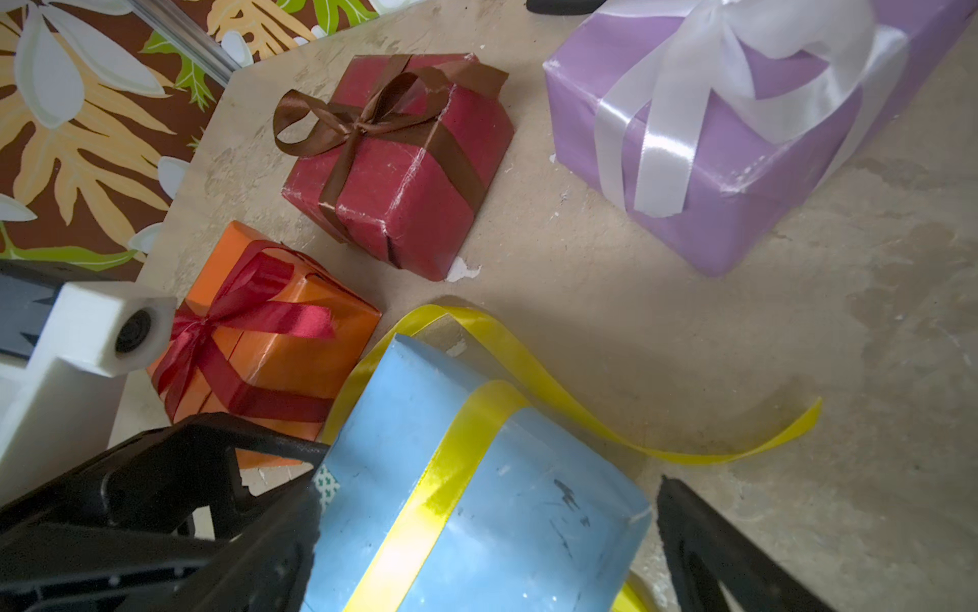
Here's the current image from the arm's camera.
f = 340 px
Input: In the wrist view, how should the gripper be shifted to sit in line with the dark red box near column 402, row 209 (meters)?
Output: 0.056 meters left; 0.041 meters up.
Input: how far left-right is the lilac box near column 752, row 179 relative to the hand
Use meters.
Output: 0.102 meters right.
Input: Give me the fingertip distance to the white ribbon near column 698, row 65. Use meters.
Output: 0.177 meters.
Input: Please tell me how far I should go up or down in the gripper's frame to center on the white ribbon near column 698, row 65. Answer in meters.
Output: 0.108 meters up.
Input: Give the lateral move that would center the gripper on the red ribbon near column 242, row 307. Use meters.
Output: 0.169 meters left.
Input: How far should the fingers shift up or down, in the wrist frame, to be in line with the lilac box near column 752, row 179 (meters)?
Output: 0.069 meters up.
